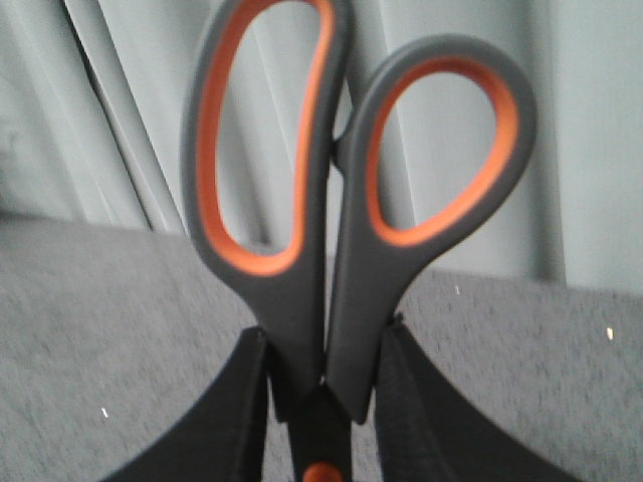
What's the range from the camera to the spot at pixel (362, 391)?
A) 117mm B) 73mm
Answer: A
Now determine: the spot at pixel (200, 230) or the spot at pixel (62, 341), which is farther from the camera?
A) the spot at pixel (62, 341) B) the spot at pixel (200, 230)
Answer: A
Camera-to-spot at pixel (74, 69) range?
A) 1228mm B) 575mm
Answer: B
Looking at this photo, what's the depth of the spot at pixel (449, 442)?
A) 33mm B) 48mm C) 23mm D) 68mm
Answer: D
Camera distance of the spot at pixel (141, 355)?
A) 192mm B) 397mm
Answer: B
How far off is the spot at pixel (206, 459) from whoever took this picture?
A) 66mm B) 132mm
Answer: A
